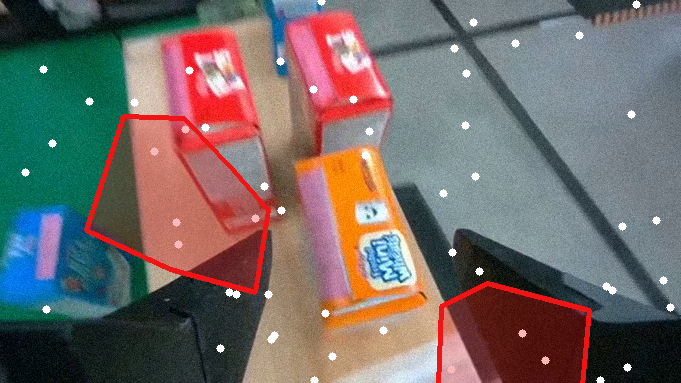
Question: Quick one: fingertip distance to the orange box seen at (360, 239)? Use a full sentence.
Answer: The separation between the fingertips and the orange box seen at (360, 239) measures 0.03 meters.

